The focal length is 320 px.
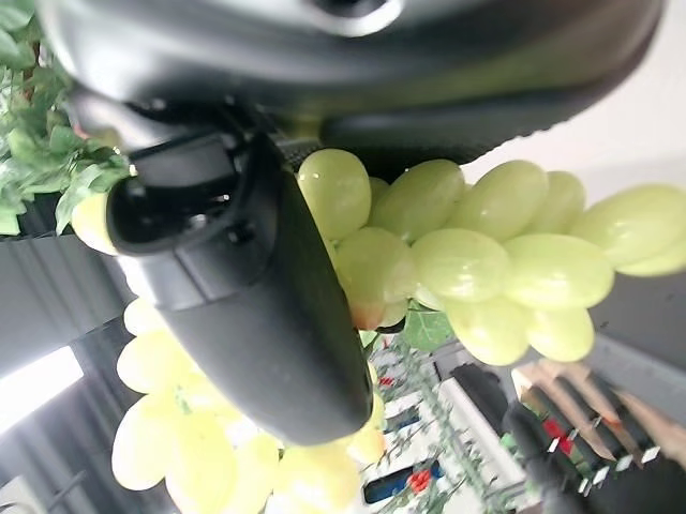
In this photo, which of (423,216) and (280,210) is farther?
(423,216)

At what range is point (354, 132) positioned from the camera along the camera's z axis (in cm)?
7.5

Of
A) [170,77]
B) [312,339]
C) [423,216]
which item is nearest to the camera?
[170,77]

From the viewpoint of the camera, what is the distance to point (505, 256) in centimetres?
9.8

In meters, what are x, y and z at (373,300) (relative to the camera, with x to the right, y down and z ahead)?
(0.010, 0.010, 0.099)

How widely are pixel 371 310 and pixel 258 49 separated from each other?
7.3cm

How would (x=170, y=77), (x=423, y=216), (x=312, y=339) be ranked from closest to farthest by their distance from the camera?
(x=170, y=77) < (x=312, y=339) < (x=423, y=216)

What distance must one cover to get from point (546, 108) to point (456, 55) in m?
0.030

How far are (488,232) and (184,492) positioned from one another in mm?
120

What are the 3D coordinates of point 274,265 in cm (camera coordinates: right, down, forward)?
(-1.3, 0.0, 6.3)

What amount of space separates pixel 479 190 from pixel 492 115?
0.040m

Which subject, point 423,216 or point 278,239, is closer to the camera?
point 278,239

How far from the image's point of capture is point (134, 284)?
0.202 ft

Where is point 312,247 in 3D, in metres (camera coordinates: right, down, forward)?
(-0.006, -0.004, 0.072)

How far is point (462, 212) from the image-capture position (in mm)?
106

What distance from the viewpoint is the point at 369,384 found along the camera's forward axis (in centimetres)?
10.0

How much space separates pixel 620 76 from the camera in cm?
6.8

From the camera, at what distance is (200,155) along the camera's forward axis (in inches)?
2.17

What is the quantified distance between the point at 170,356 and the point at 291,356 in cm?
5.6

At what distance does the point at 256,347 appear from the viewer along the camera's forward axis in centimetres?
6.8

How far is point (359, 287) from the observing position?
0.099 m

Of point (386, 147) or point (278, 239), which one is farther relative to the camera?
point (386, 147)

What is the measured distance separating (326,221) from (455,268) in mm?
41
